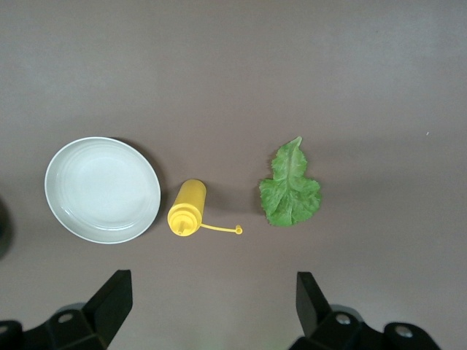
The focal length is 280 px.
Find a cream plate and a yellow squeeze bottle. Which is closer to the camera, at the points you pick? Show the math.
Cream plate: pixel (103, 189), depth ≈ 51.3 cm
Yellow squeeze bottle: pixel (185, 213), depth ≈ 38.0 cm
Depths: 38.0 < 51.3
Closer: yellow squeeze bottle
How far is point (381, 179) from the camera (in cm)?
54.1
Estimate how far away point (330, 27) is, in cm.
46.5
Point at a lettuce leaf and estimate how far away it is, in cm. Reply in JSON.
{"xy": [290, 196], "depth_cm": 52.4}
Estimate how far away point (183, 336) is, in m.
0.61
